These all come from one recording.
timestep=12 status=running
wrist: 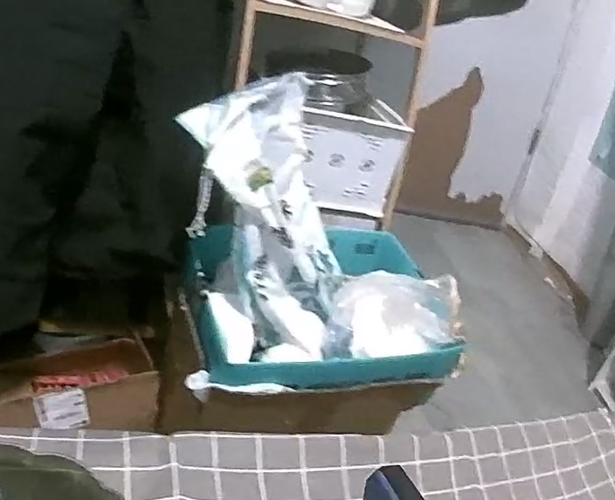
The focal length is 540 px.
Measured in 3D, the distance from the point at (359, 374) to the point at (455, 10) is 660 mm.
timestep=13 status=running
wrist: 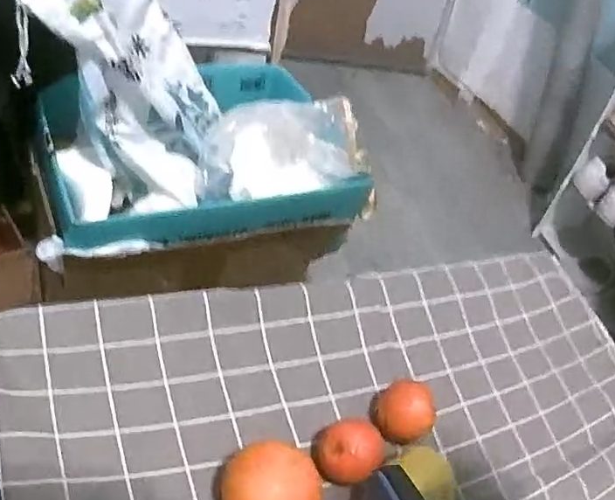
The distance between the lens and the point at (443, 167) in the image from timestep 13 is 1479 mm.
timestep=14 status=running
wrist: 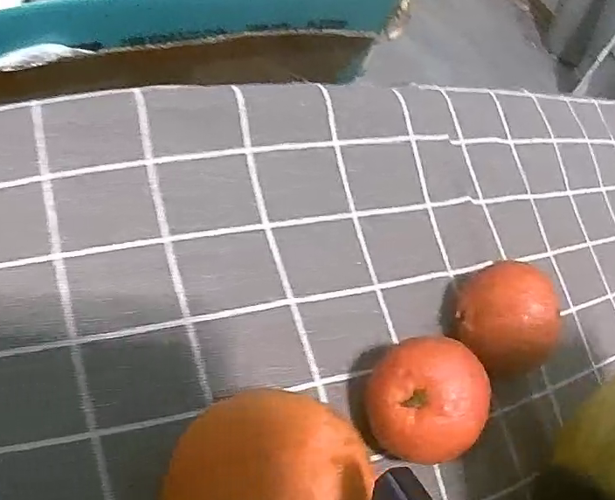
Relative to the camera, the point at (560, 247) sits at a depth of 279 mm.
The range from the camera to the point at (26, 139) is 180 mm.
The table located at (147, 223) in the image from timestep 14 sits 193 mm from the camera.
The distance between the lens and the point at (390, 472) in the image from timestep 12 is 107 mm.
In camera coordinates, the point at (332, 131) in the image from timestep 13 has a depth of 573 mm.
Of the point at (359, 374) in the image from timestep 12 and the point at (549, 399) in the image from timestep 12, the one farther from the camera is the point at (549, 399) in the image from timestep 12.
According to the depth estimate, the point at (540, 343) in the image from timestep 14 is 198 mm from the camera.
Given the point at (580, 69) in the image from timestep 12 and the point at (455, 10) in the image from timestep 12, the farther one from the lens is the point at (580, 69) in the image from timestep 12.
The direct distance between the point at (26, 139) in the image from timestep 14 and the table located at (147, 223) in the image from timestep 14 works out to 58 mm.
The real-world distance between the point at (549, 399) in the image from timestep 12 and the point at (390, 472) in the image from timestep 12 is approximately 1377 mm.
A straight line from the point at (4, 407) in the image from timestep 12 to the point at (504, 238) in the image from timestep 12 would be 1873 mm long.
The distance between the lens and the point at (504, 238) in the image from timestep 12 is 2044 mm.
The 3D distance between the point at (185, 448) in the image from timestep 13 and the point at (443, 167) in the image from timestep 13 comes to 1294 mm.
